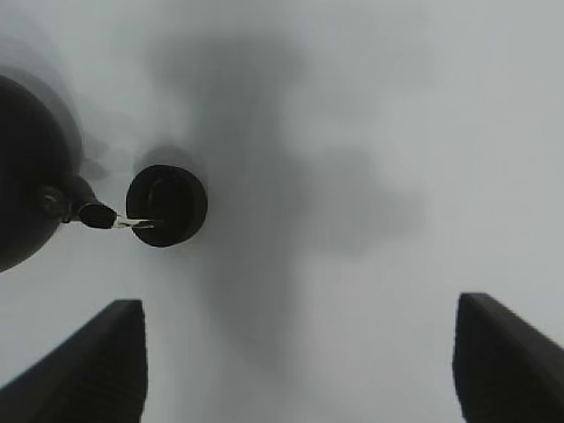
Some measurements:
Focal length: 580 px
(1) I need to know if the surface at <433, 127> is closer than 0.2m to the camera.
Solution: No.
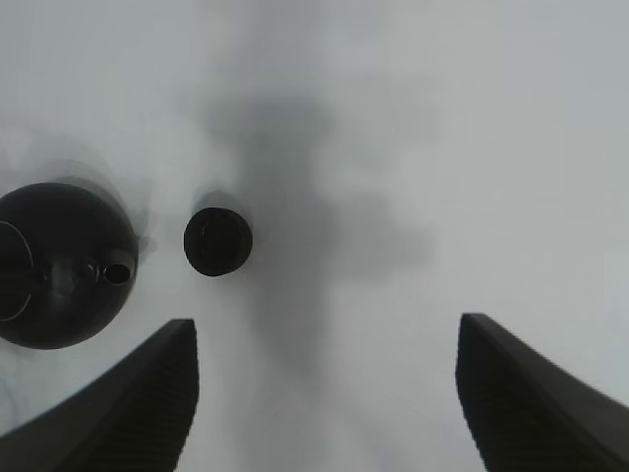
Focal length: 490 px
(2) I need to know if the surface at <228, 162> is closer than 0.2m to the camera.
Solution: No.
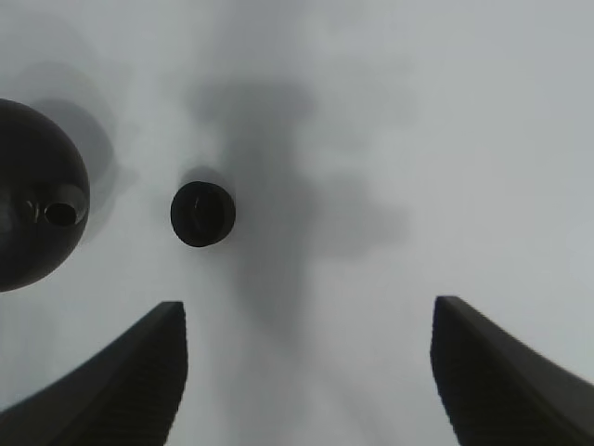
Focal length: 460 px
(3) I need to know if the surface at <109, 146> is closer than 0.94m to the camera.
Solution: Yes.
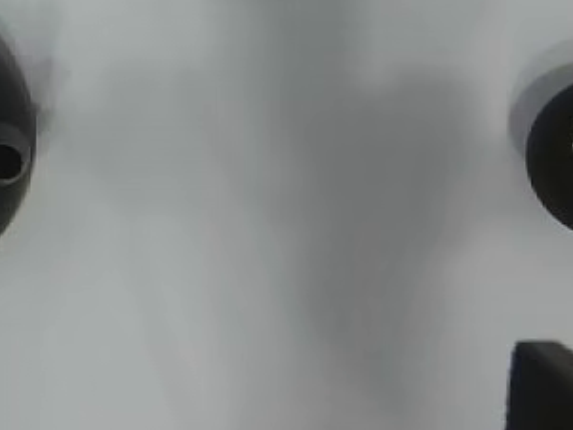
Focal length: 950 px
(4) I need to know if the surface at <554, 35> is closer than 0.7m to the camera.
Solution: Yes.
